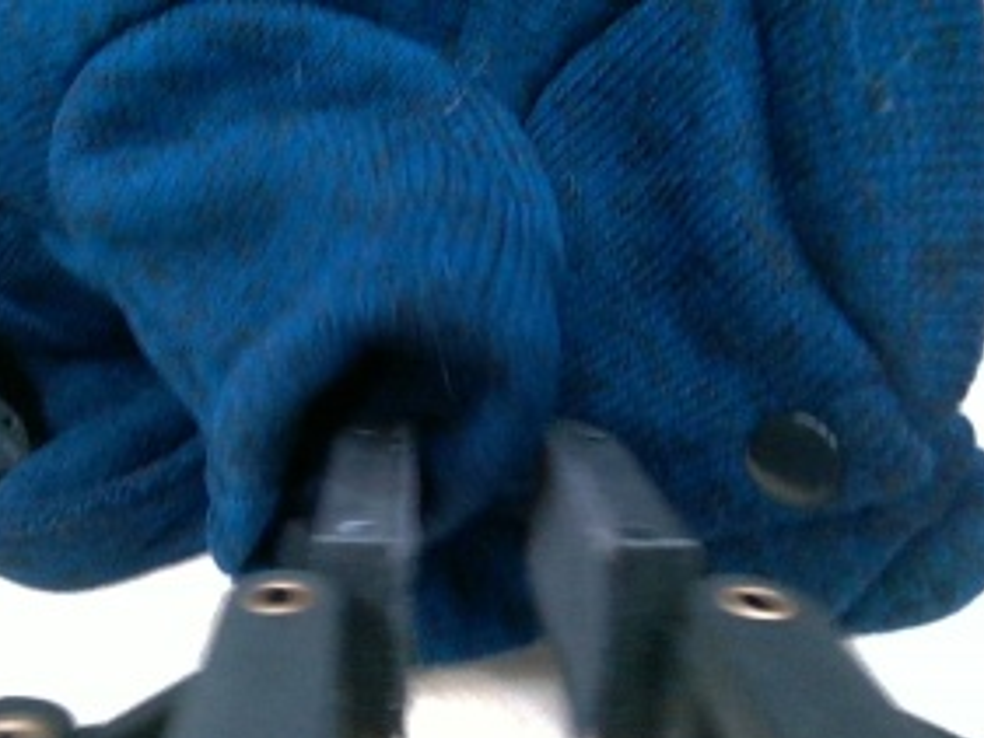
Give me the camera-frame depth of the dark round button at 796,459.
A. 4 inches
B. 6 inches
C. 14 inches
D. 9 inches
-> A
